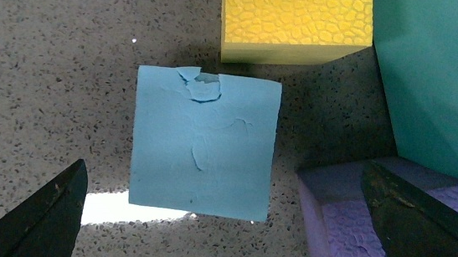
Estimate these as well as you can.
**What lateral offset separates the purple cube at <347, 254> from the gripper's fingertips?**
5.3 centimetres to the right, more or less.

**For this image, determine the depth of the purple cube at <347, 254>.**
The camera is 12.9 centimetres from the purple cube at <347, 254>.

**Should the gripper go up or down in the onboard camera view so it's aimed squarely at the purple cube at <347, 254>?**
Direction: down.

